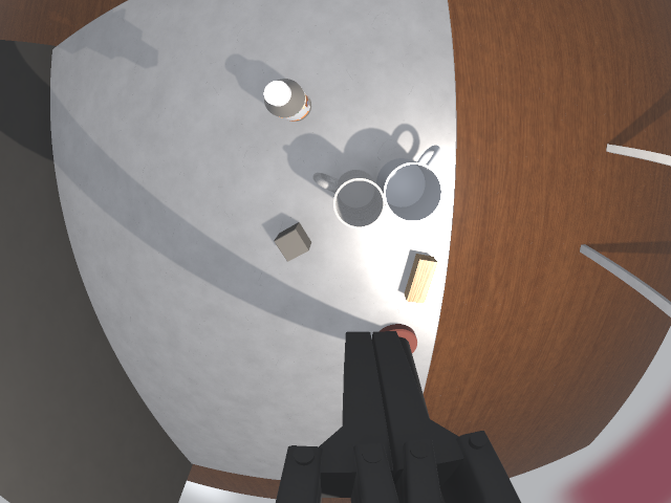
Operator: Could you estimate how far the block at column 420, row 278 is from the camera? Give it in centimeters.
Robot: Looks like 47.6 centimeters.
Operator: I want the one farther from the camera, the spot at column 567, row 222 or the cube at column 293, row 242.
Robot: The spot at column 567, row 222 is further.
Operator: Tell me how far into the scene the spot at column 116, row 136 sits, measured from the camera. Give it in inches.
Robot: I'd say 16.2 inches.
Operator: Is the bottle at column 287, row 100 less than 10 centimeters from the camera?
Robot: no
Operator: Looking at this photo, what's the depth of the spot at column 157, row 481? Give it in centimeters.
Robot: 64.9 centimeters.
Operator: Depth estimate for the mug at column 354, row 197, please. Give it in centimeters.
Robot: I'd estimate 45.0 centimeters.
